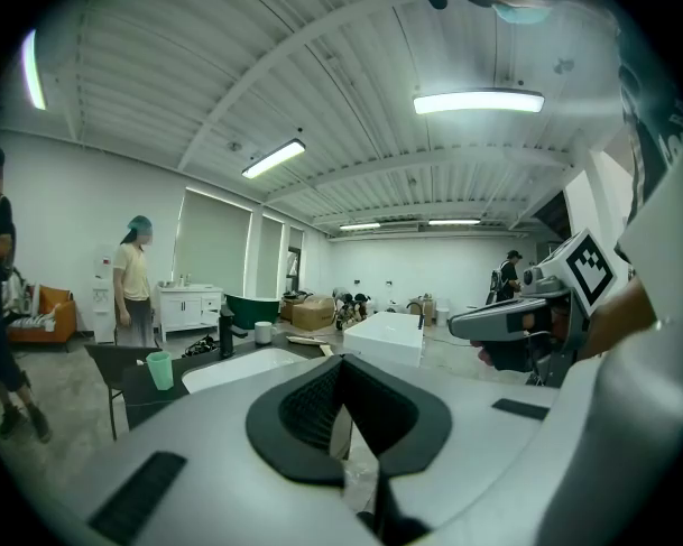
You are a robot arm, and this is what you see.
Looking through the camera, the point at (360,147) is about 7ft away.
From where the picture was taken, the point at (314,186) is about 9ft away.
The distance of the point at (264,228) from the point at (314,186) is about 6ft.
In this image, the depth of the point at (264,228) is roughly 13ft.
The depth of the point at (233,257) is 11ft.
